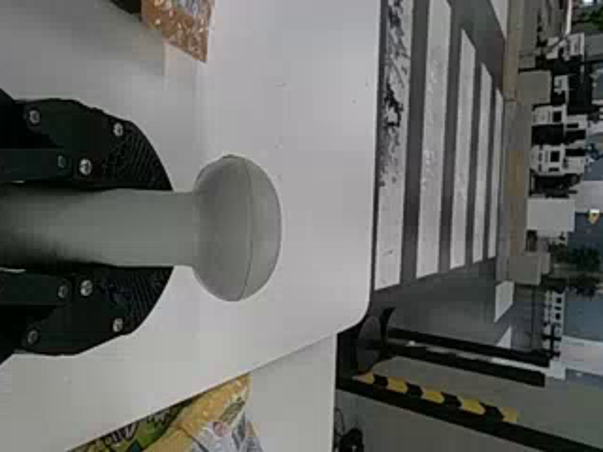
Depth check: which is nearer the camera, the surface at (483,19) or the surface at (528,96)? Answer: the surface at (483,19)
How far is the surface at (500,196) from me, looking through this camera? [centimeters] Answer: 588 centimetres
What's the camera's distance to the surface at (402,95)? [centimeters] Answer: 264 centimetres
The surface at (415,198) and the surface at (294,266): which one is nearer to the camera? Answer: the surface at (294,266)
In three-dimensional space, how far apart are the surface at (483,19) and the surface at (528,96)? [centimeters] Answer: 192 centimetres
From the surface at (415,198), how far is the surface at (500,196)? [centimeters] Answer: 358 centimetres
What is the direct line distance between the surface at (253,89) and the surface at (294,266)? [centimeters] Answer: 18 centimetres
